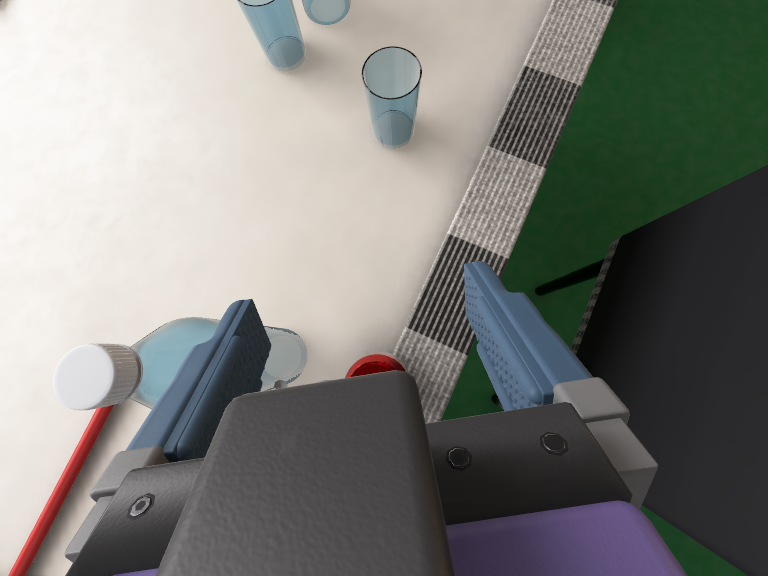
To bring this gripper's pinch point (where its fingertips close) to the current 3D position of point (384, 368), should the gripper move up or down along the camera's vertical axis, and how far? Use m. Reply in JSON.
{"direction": "down", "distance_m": 0.067}

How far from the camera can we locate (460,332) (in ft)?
1.374

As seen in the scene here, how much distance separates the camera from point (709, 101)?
1269 millimetres

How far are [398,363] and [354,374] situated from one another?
4.4 centimetres

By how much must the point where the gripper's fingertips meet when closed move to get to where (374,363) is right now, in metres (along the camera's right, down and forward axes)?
(0.001, 0.063, 0.163)

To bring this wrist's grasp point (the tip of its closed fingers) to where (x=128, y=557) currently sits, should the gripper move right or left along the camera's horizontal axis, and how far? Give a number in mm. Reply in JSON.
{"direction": "left", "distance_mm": 33}

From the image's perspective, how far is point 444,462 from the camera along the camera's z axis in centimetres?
6.3

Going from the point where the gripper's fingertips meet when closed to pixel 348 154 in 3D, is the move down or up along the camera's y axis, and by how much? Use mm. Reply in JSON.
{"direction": "up", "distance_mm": 198}

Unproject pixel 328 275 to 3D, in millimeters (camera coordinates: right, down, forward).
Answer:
(-74, -17, 457)

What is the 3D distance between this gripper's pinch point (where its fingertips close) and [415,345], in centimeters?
27.3

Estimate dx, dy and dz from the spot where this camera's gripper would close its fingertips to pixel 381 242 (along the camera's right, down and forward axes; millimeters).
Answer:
(6, -70, 303)

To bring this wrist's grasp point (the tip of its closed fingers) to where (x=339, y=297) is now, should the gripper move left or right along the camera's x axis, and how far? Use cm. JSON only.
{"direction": "left", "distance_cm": 4.9}

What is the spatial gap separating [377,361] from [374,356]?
0.013m

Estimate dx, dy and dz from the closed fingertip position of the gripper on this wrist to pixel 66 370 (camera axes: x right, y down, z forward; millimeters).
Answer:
(-146, 32, 9)

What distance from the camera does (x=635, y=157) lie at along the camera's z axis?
49.08 inches

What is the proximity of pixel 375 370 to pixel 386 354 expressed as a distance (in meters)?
0.041

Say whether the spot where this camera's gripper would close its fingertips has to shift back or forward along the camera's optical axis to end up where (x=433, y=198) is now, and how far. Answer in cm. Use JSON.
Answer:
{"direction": "forward", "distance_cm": 31.0}

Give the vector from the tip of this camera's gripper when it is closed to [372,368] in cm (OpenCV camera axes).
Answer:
(-0.1, 6.7, 16.2)

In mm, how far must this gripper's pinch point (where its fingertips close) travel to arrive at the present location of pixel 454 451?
99

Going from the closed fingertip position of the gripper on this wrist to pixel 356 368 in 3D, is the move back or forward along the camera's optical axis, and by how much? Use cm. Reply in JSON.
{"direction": "forward", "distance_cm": 16.0}
